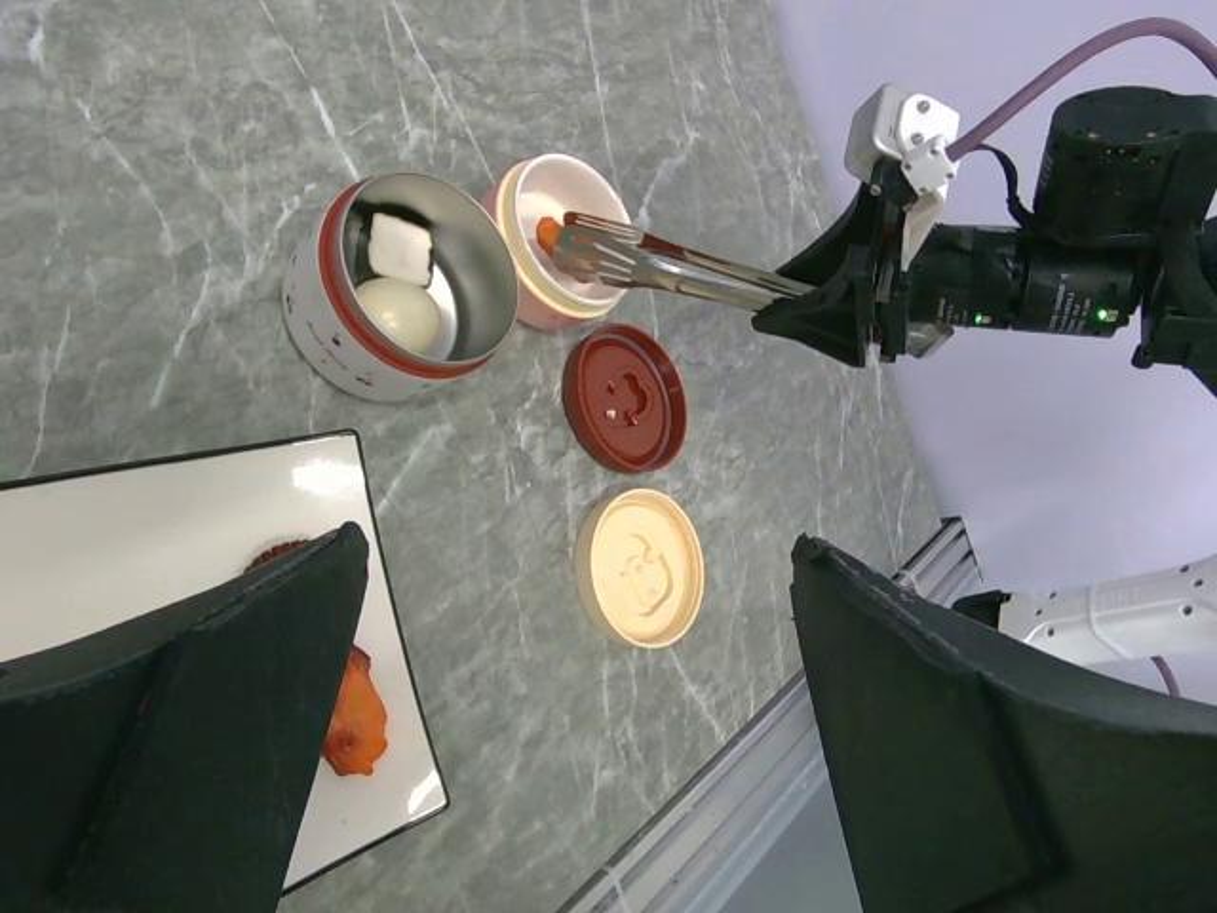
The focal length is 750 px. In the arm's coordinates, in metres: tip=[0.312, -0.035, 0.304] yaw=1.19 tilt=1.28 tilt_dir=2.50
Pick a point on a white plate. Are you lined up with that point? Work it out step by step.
White plate: at (107, 546)
Where the gripper would land if lowered straight down: (205, 630)
Gap right in the image ≈ -0.050 m
Gap up in the image ≈ 0.033 m
Image right, in the arm's axes = (cos(yaw), sin(yaw)) = (cos(1.19), sin(1.19)) = (0.372, 0.928)
Image up, in the arm's axes = (-sin(yaw), cos(yaw)) = (-0.928, 0.372)
Move = gap right * image right + gap up * image up = -0.050 * (0.372, 0.928) + 0.033 * (-0.928, 0.372) = (-0.049, -0.034) m
Goal = tip + move = (0.312, -0.035) + (-0.049, -0.034) = (0.263, -0.069) m
Length of the move = sqrt((-0.049)^2 + (-0.034)^2) = 0.060 m
Lined up (within 0.02 m)? 0.060 >= 0.02, so no
